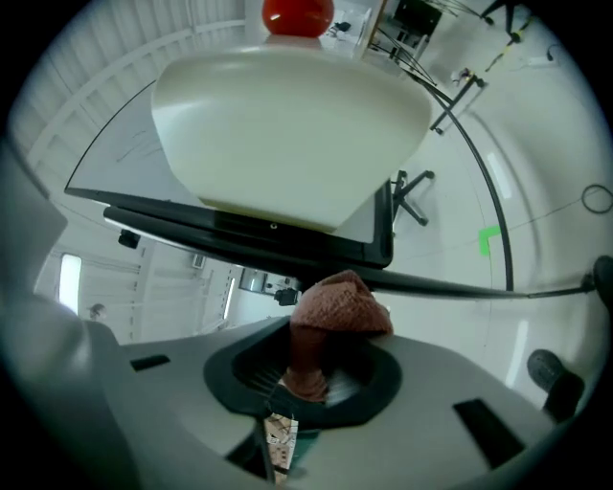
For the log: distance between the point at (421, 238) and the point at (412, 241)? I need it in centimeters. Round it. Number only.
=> 10
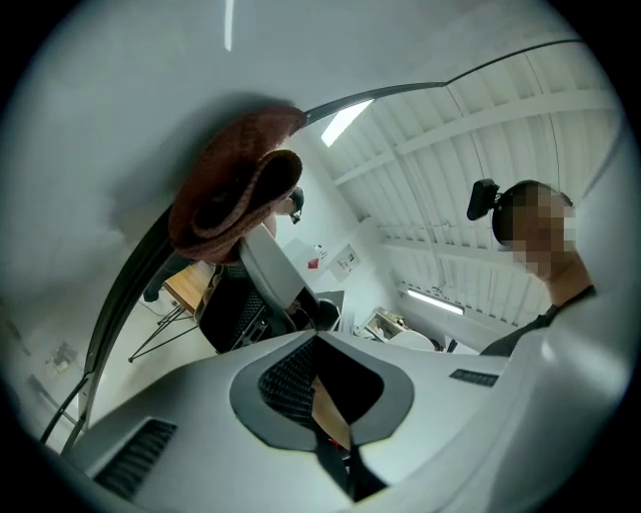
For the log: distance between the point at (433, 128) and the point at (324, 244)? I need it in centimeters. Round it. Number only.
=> 231
